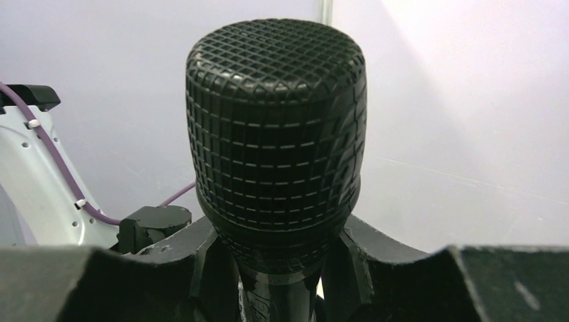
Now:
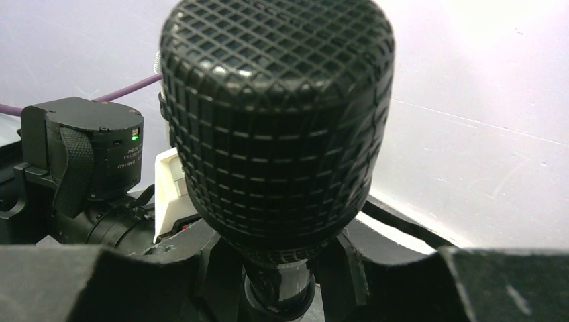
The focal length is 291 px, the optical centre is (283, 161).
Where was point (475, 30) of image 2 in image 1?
[459, 104]
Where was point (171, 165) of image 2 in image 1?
hidden
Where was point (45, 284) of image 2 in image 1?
on the gripper
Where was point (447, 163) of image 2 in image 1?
[454, 218]
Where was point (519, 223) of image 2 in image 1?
hidden
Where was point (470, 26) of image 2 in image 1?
[455, 101]
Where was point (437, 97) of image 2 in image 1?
[436, 159]
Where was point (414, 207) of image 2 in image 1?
hidden
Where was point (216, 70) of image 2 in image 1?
moved
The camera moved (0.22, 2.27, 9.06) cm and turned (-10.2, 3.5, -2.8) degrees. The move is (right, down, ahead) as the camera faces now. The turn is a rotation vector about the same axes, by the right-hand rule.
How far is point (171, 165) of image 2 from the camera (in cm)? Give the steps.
Match in image 1: hidden, so can't triangulate
Depth by eye ≈ 15.7 cm
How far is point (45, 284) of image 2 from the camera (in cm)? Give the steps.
Match in image 1: it moves with the camera, so can't triangulate
Depth by eye ≈ 3.1 cm
